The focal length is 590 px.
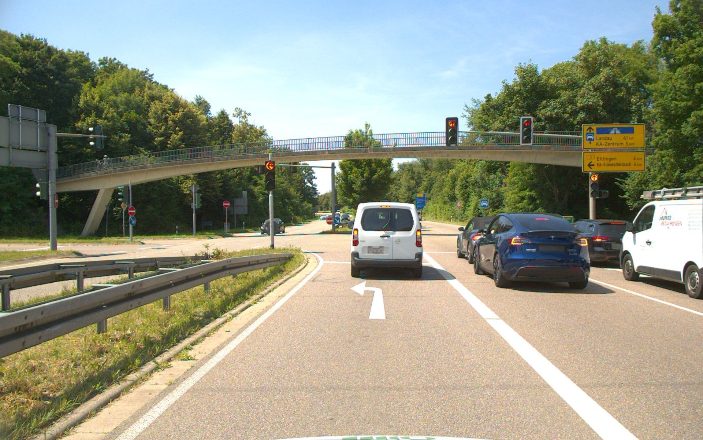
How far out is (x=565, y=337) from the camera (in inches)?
297

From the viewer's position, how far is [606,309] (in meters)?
9.88

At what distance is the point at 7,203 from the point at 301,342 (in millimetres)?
54793

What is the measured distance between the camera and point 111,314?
6.04 metres

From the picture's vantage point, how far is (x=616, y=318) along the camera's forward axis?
9.02 m

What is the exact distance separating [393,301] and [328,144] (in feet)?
120

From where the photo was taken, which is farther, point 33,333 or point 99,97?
point 99,97

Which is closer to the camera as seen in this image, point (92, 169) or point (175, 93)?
point (92, 169)

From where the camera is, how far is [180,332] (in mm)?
7144

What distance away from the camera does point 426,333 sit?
7.70 meters

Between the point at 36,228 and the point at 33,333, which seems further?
the point at 36,228

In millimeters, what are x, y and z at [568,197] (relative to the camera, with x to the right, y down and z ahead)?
(19570, -1692, 54821)

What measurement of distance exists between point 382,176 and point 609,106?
21.3 m

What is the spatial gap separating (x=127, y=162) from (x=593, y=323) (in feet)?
188

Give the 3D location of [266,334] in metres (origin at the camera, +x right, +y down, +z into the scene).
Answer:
(-1.16, 1.44, 7.55)

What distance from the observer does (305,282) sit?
13309mm

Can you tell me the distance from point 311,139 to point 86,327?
41.9 m

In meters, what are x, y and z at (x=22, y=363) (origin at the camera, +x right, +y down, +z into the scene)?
(-2.92, 1.22, 5.16)

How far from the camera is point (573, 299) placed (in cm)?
1097

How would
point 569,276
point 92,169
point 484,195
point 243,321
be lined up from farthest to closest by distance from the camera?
point 484,195 → point 92,169 → point 569,276 → point 243,321

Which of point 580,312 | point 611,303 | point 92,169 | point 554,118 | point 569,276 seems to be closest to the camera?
point 580,312

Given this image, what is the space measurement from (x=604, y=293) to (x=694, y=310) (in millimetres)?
2167

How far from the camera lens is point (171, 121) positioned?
67.4 m
